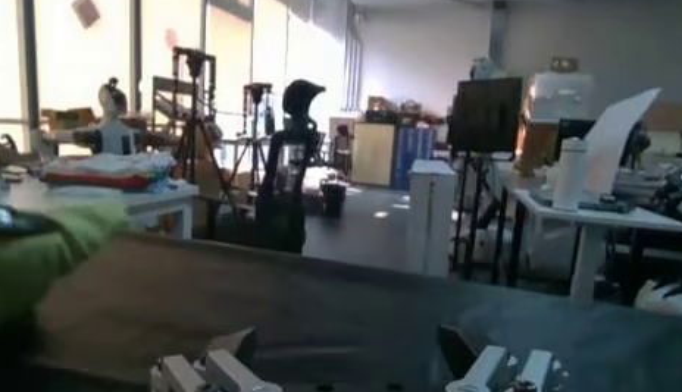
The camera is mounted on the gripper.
Question: Need the farther of pixel (127, 128) and pixel (108, 378) from the camera. Reply in plain English.
Answer: Probably pixel (127, 128).

Question: Compute the depth of pixel (55, 47) in camera coordinates. Give it in m. Reply in plain English.
Answer: Looks like 4.27 m.

Question: What's the z-distance of pixel (285, 206) from the camera in m? Reply in plain English.
Answer: That's 2.21 m.

Question: Work out how far pixel (350, 247) is from the camera's viewpoint. Give it in m. Reply in plain English.
Answer: That's 4.02 m.

Question: Estimate depth: pixel (679, 372). Give it in m. Reply in plain English.
Answer: Maybe 0.44 m.

Question: What's the distance to pixel (265, 210) from the camera position in m? Reply in plain English.
Answer: Roughly 2.13 m from the viewpoint.

